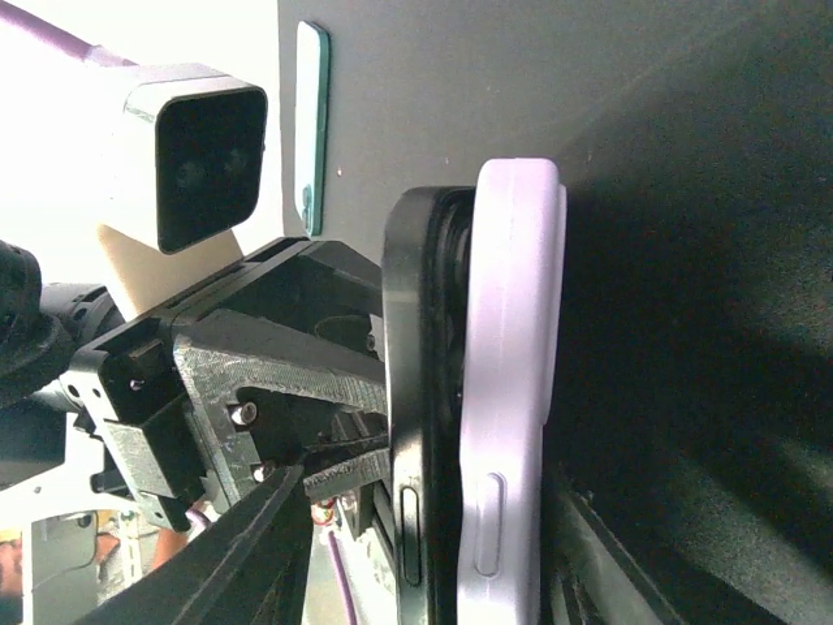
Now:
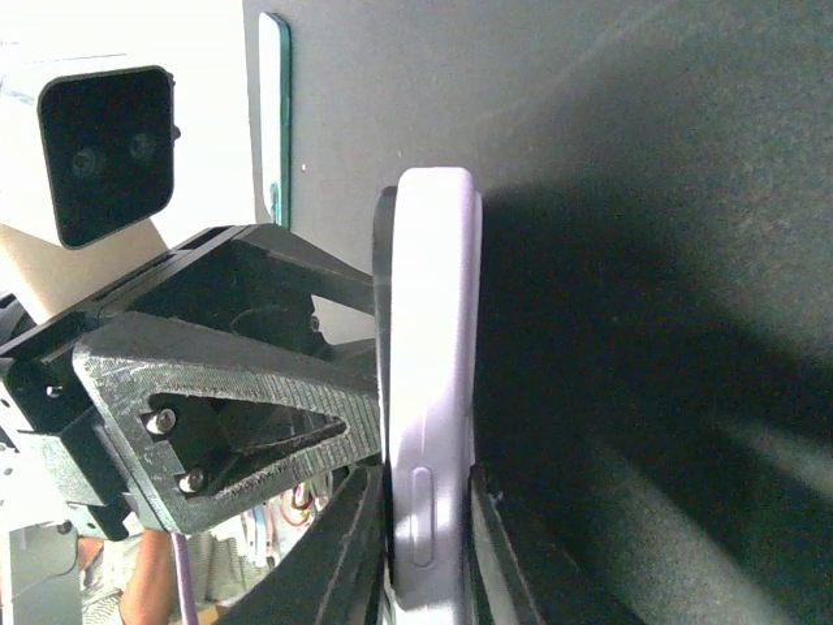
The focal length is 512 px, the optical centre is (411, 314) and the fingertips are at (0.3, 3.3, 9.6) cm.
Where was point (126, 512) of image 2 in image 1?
[189, 504]
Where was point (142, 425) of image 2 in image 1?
[228, 415]
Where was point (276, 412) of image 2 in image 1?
[340, 417]
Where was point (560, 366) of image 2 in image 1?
[624, 365]
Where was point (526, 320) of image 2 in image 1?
[592, 321]
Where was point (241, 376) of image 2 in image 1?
[323, 377]
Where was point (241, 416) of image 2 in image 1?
[311, 416]
